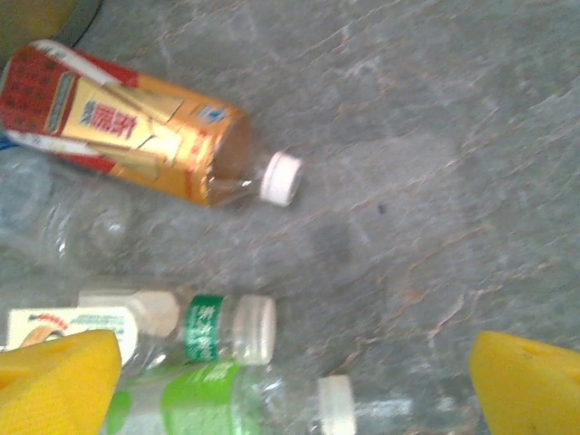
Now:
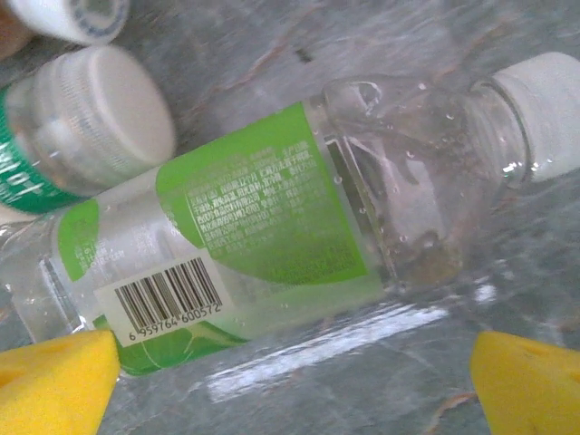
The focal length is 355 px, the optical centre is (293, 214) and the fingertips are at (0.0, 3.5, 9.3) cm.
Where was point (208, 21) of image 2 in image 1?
[337, 175]
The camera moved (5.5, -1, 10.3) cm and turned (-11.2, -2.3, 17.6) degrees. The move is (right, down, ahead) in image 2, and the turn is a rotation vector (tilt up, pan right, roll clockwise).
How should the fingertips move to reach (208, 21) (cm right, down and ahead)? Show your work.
Same point in image 1: (337, 175)
Lens distortion: small
Without the rotation = (337, 175) rotated by (11.2, 2.3, -17.6) degrees = (328, 88)
Disparity in x = 328 - 208 = 120 px
Pixels from centre = 328 - 293 = 35 px
Depth = (focal length · move right - pixels from centre · move ahead) / disparity = (355 · 5.5 - 35 · 10.3) / 120 = (1952.5 - 360.5) / 120 = 1592 / 120 = 13.3 cm
Right of the camera = (x - centre x) · depth / focal length = (208 - 293) · 13.3 / 355 = -3.2 cm
Down from the camera = (y - centre y) · depth / focal length = (21 - 214) · 13.3 / 355 = -7.2 cm
From the fingertips = (right, down, depth) - fingertips = (-3.2, -7.2, 13.3) - (0.0, 3.5, 9.3) = (-3.2, -10.7, 4.0) cm
Would the fingertips close on that exact spot? no
